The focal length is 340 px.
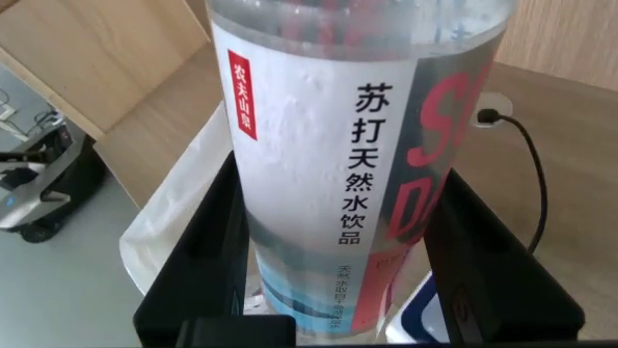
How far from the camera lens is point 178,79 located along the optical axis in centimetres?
69.7

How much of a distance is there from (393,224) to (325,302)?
38mm

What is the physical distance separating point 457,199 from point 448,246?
0.59 inches

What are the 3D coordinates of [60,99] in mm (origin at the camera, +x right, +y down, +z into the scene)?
(-449, -135, 599)

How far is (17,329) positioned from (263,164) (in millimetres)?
1735

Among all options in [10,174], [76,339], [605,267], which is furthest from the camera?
[10,174]

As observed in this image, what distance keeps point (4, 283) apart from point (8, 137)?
1.094 m

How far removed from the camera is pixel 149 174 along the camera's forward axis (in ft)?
1.790

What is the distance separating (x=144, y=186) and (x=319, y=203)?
52.1 centimetres

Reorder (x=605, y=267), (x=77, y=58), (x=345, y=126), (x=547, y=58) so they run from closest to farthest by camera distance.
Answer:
(x=345, y=126) < (x=605, y=267) < (x=547, y=58) < (x=77, y=58)

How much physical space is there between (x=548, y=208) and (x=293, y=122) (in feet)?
1.189

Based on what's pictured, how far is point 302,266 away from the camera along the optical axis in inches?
3.83

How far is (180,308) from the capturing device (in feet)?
0.241

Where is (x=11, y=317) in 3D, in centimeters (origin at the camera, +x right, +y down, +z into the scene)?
(-117.6, 56.9, 131.7)

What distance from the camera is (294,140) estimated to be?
0.069 m

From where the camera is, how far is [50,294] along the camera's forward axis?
1341mm

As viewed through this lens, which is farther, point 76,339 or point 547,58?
point 76,339

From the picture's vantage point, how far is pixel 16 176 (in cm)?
152.5

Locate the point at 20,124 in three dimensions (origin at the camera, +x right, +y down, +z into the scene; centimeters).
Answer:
(-188.3, -32.5, 215.5)

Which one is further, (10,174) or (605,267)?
(10,174)

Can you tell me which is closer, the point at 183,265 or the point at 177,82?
the point at 183,265

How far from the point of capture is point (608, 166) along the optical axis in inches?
13.43

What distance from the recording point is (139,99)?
27.06 inches
